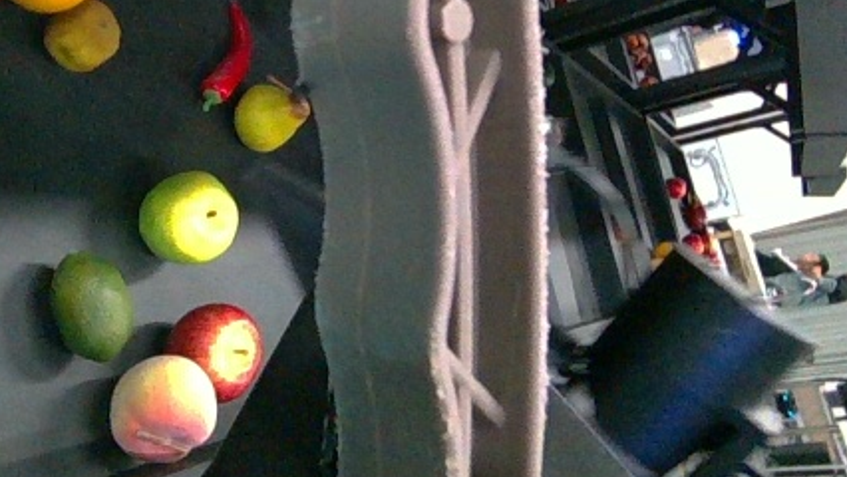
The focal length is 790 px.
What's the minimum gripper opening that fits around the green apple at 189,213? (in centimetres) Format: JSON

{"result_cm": 7.8}

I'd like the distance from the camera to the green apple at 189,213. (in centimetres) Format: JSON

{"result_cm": 61.8}

